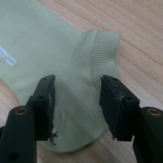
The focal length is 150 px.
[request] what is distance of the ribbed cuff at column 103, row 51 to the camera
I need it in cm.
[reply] 10.5 cm
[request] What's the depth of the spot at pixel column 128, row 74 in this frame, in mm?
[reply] 126 mm
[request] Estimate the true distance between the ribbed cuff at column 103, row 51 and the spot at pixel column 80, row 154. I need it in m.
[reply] 0.072 m
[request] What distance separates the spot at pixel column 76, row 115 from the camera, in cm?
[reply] 9.1 cm
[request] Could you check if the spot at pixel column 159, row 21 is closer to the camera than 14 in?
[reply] yep
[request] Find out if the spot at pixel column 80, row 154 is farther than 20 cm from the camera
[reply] nope
